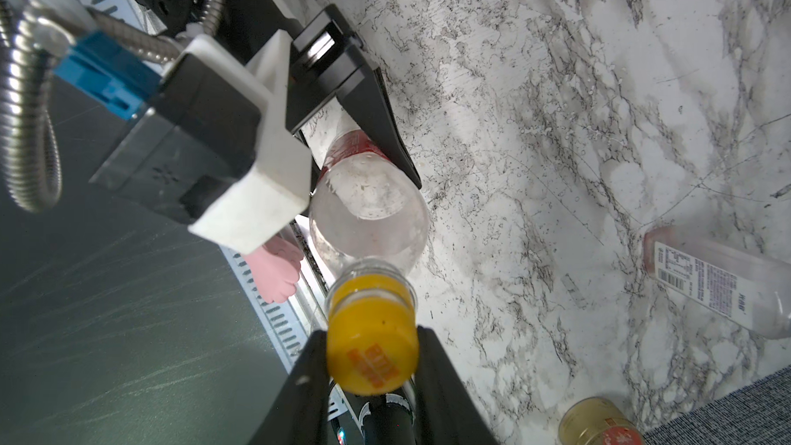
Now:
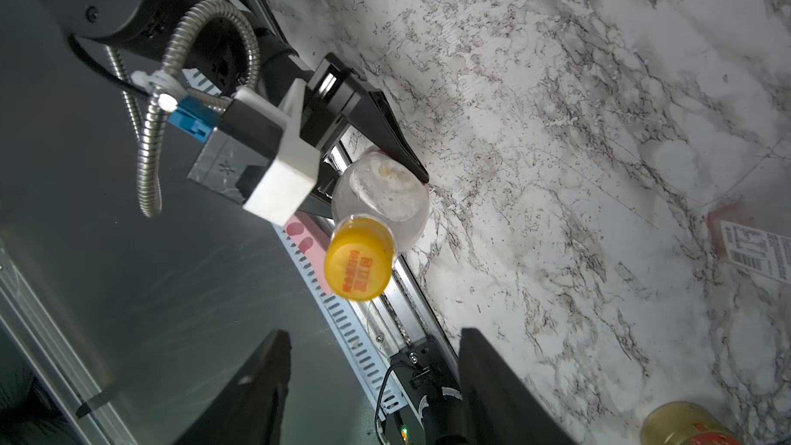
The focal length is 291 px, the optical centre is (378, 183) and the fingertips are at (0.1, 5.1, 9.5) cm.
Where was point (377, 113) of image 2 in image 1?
[380, 100]
